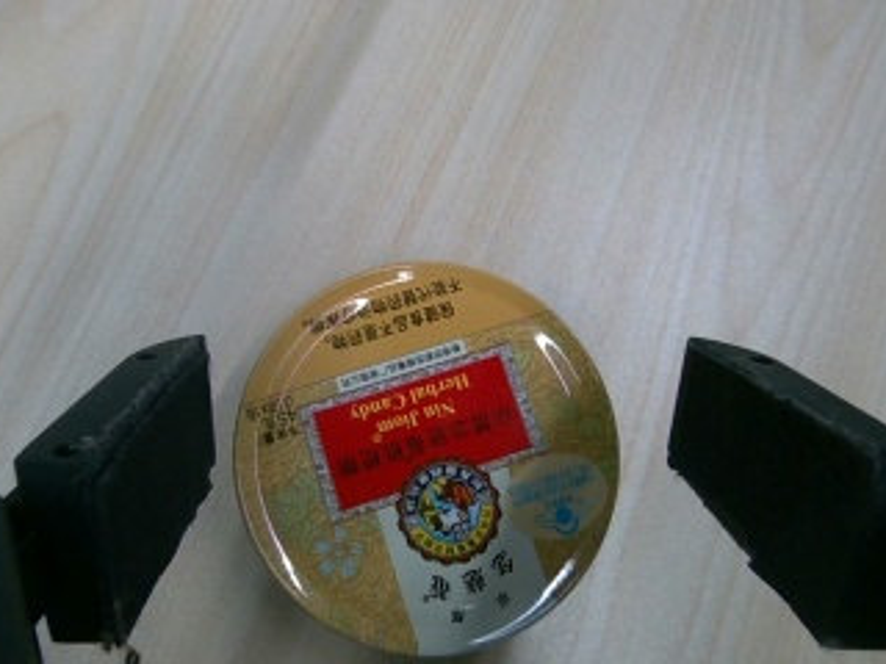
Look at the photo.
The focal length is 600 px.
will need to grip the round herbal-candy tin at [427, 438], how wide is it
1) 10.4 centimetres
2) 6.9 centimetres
2
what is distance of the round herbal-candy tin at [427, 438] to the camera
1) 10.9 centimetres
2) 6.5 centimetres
1
